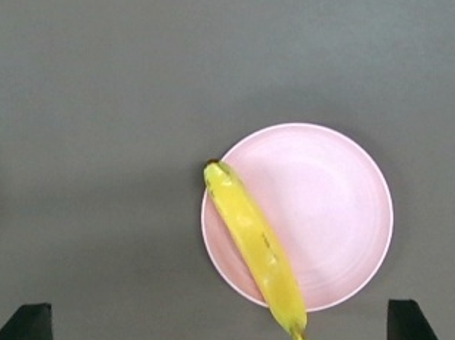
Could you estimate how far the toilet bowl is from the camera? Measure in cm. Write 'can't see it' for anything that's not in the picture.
can't see it
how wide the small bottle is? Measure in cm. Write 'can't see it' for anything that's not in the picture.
can't see it
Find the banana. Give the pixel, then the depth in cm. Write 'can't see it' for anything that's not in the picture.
x=257, y=248, 56.2 cm
